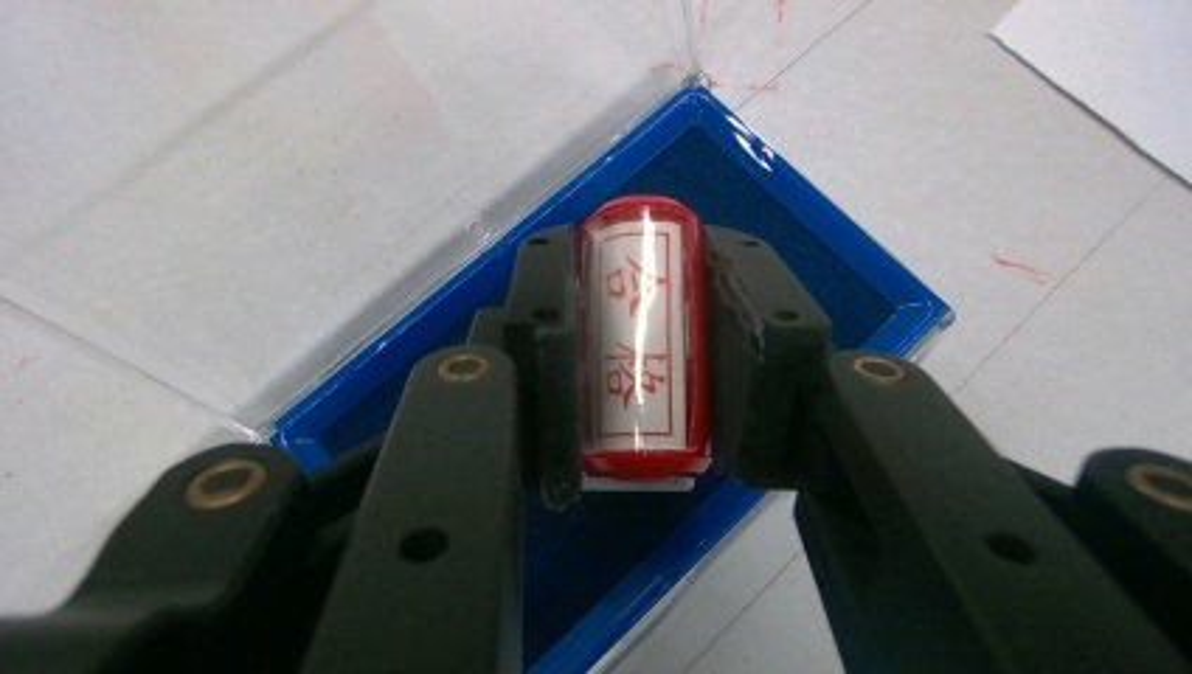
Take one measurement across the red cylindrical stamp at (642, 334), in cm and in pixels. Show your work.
Physical size ≈ 5.0 cm
Opposite edges: (641, 195), (645, 484)
Size in the image = √((645 - 641)² + (484 - 195)²) = 289 px
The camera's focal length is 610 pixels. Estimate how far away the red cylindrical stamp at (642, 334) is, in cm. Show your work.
Distance = focal length × physical size / size in the image = 610 × 5.0 / 289 = 10.6 cm
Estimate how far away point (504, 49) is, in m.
0.18
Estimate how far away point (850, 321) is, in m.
0.14
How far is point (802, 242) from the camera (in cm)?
14.3
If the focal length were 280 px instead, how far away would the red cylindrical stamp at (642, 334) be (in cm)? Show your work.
Distance = focal length × physical size / size in the image = 280 × 5.0 / 289 = 4.8 cm
